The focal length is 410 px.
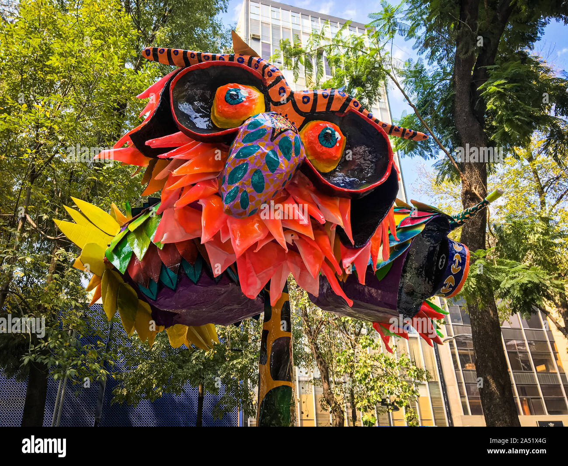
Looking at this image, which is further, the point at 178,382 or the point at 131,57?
the point at 178,382

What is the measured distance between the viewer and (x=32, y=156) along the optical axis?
5.96 m

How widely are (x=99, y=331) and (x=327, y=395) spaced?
5.39 metres

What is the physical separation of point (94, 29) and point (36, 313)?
4739 millimetres

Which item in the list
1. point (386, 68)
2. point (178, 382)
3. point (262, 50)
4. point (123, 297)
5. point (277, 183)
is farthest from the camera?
point (262, 50)

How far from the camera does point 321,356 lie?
33.5 feet

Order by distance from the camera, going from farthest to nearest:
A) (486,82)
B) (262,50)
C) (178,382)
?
(262,50) → (178,382) → (486,82)

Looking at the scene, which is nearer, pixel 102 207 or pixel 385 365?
pixel 102 207

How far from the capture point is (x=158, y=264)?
7.64 ft

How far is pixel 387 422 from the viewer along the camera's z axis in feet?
72.1

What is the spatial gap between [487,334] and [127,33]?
826 centimetres

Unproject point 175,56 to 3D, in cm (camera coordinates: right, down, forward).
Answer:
(-56, -92, 215)

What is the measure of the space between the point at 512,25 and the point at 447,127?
220 centimetres

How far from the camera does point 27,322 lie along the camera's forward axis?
6.08 m

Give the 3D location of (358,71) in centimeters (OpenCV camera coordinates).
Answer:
(147, -320, 815)

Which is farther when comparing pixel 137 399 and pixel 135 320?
pixel 137 399

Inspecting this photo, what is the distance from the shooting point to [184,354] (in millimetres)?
10555

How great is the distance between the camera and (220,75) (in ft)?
7.09

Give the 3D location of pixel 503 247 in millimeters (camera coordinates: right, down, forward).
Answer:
(4115, 262, 7699)

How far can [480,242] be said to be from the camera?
657 centimetres

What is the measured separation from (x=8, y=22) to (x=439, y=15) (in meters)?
7.26

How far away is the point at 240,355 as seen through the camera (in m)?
10.5

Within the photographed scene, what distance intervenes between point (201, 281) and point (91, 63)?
589 centimetres
